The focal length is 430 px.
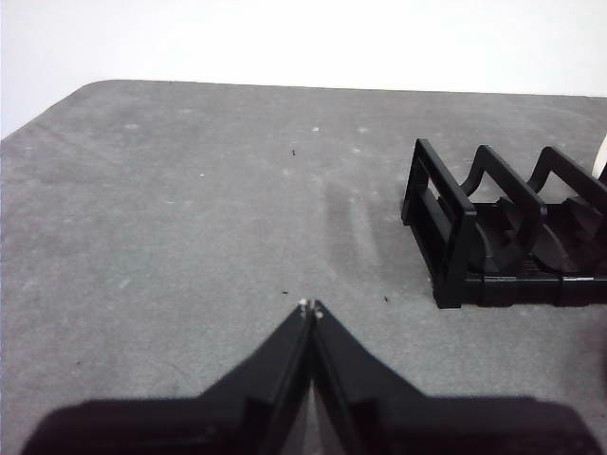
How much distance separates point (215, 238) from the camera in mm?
358

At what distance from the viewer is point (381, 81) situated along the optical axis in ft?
2.456

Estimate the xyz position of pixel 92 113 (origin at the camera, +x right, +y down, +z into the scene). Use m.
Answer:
(-0.298, -0.157, 0.592)

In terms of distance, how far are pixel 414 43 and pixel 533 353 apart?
1.928 ft

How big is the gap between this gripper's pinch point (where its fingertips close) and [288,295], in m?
0.174

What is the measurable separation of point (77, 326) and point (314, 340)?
226 mm

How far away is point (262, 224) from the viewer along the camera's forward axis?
379 millimetres

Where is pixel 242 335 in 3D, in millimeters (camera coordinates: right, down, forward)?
(-43, 68, 273)

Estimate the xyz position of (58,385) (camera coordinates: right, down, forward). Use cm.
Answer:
(-13.9, 8.7, 23.8)

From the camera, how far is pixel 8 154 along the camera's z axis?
48.0 centimetres

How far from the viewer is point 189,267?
326 mm

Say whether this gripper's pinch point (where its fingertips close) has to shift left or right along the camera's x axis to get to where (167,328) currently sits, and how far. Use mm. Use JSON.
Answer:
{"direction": "left", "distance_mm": 91}

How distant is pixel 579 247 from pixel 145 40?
2.222ft

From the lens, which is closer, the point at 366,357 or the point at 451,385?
the point at 366,357

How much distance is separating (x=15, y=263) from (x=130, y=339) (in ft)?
0.424

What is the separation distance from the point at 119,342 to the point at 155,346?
0.022 metres

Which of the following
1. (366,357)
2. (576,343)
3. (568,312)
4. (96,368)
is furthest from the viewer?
(568,312)

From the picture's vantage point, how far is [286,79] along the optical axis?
0.741 meters

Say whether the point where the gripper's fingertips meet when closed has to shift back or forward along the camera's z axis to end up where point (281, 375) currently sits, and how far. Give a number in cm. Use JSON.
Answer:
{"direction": "back", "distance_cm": 4.6}

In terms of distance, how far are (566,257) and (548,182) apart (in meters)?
0.179

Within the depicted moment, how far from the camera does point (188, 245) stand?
349 millimetres

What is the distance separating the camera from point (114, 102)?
634mm

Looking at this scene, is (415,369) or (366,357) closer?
(366,357)

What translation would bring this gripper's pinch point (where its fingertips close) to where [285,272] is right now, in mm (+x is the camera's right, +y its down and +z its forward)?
(-19, 7, 193)

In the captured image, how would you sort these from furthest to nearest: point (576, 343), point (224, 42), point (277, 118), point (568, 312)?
point (224, 42)
point (277, 118)
point (568, 312)
point (576, 343)

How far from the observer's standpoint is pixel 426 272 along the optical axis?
1.094 ft
